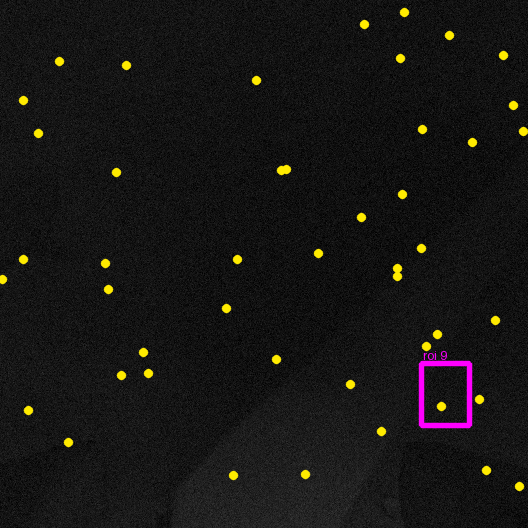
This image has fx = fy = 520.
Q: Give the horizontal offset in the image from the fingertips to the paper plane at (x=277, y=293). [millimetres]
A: right 6
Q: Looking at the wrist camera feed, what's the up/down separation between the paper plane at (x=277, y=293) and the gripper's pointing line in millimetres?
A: up 11
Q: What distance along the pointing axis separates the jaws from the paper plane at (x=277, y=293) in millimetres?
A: 46
